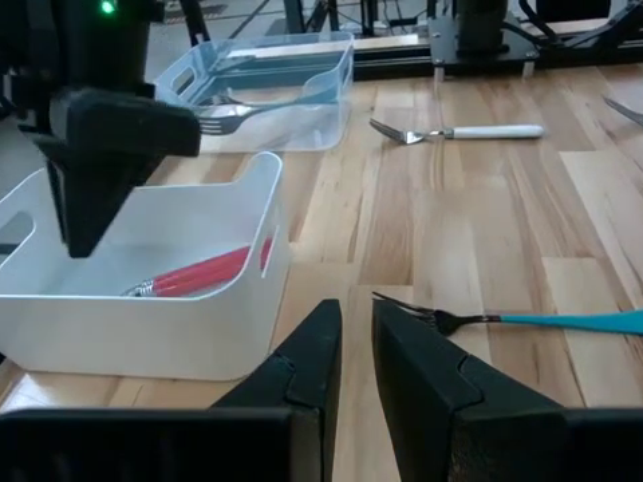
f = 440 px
Which image direction, left or right, takes a centred tool away from the white bin @ (44, 308)? right
For a grab at the centre of this view, which way would the grab be too far relative to the white bin @ (44, 308), right or left? right
